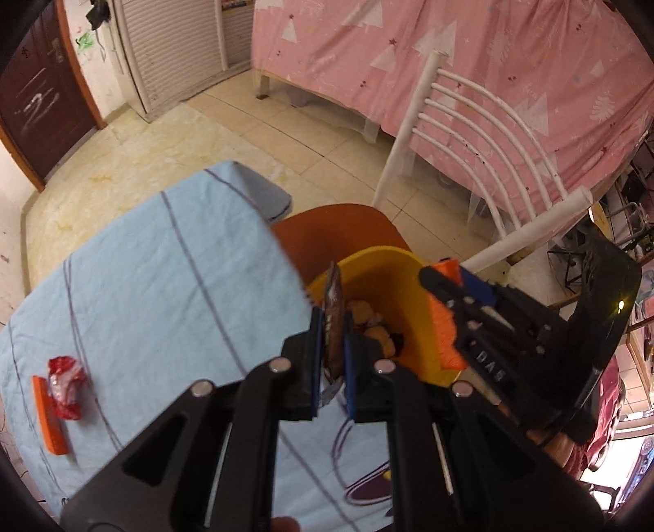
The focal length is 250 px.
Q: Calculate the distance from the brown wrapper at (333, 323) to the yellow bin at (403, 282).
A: 12.5in
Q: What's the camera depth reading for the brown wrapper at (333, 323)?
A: 4.2in
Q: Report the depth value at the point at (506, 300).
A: 6.7in
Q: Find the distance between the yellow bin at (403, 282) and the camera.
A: 15.8in
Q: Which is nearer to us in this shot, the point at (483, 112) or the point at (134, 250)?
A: the point at (134, 250)
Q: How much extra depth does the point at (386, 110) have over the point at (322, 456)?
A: 34.2in
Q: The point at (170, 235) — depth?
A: 8.1in
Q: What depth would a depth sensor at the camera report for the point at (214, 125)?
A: 52.4in
